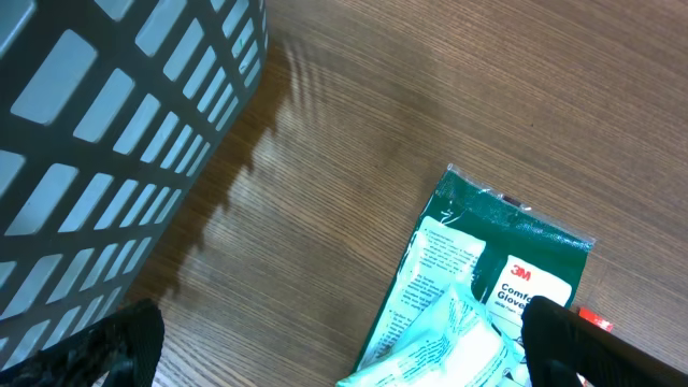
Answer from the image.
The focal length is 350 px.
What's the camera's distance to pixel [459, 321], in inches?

9.2 inches

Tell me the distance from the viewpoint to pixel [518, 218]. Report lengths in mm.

283 millimetres

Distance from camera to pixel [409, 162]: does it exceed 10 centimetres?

Yes

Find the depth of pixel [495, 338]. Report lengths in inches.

9.0 inches

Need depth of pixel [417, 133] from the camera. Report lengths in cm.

29.5 centimetres

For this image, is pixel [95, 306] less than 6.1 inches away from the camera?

No

